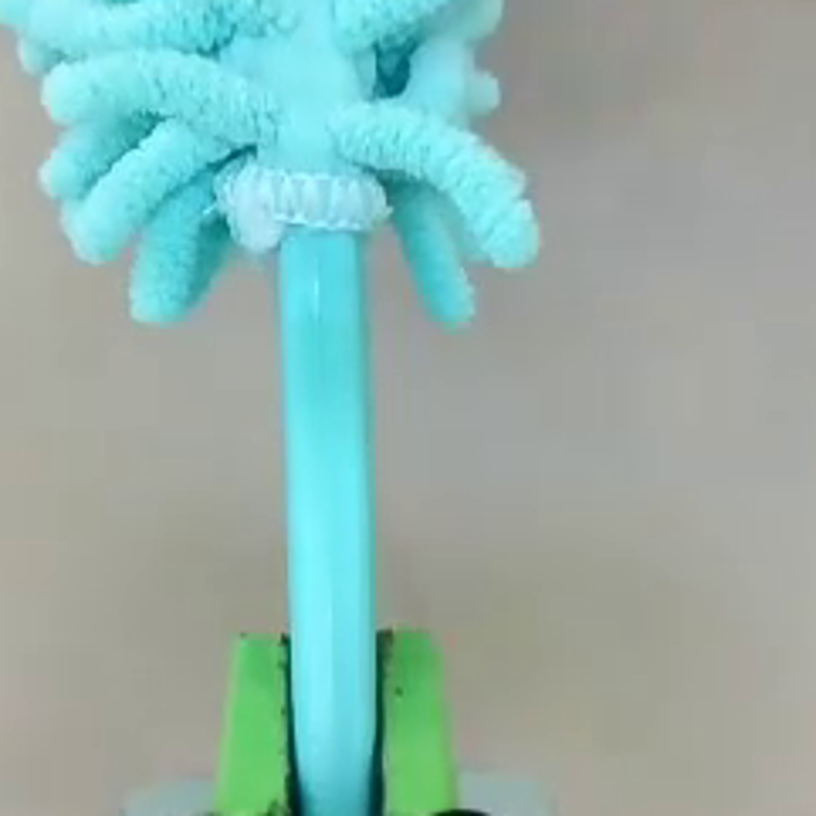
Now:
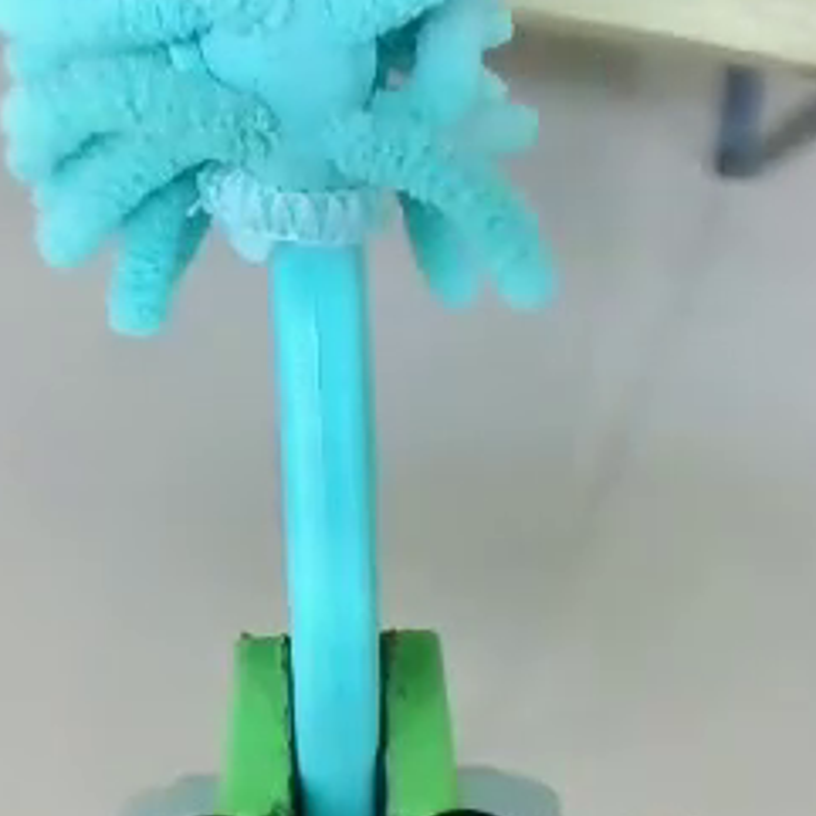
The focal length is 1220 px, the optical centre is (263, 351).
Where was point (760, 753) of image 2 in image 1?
out of view
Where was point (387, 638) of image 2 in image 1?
on the gripper
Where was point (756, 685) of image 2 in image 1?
out of view
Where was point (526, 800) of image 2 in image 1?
on the gripper
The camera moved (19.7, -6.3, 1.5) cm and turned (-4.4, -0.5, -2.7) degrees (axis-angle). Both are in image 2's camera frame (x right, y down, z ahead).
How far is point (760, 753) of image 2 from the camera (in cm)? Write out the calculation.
Same point in image 1: out of view, so can't triangulate
Depth by eye ≈ 37.7 cm
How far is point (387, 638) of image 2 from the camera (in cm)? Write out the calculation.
Same point in image 1: it moves with the camera, so can't triangulate
Depth by eye ≈ 13.2 cm
